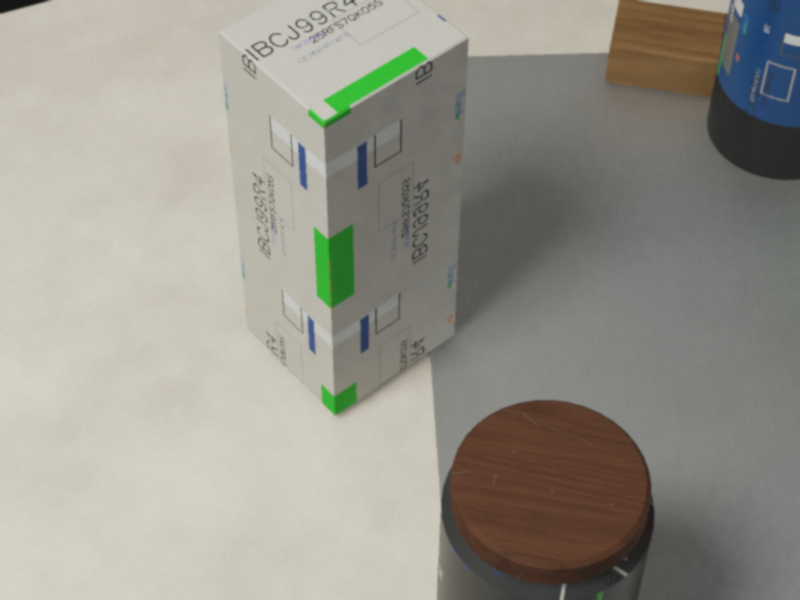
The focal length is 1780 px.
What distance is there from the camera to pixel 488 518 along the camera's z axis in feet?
2.156

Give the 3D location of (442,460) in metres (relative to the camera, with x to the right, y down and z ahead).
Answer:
(0.020, 0.075, 0.829)

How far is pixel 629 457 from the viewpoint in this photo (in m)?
0.674

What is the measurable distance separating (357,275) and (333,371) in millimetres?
59

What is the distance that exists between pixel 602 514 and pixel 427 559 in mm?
158

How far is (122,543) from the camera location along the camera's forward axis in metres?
0.803

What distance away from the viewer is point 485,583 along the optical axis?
664mm

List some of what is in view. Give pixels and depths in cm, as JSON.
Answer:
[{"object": "jar", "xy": [545, 508], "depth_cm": 66.0}, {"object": "block", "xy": [665, 47], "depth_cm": 96.2}]

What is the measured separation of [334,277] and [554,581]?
7.09 inches

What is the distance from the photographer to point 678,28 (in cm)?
97.1

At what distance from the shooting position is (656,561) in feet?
2.610

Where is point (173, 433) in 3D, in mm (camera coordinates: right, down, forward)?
(-107, 63, 841)

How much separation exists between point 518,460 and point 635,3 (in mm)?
393

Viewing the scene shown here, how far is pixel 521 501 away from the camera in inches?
26.05

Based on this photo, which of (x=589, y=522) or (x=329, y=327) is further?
(x=329, y=327)

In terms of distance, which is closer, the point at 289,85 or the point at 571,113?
the point at 289,85

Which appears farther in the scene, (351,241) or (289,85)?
(351,241)

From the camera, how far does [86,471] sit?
827 mm
